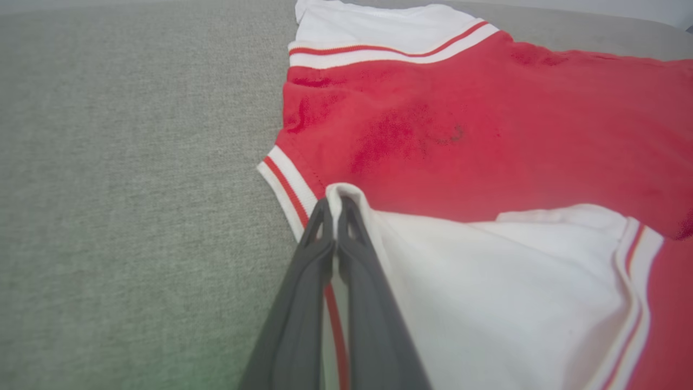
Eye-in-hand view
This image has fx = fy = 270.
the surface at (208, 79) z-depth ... 0.158 metres.
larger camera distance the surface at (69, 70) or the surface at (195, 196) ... The surface at (69, 70).
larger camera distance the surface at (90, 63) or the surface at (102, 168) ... The surface at (90, 63).
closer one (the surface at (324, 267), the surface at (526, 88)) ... The surface at (324, 267).
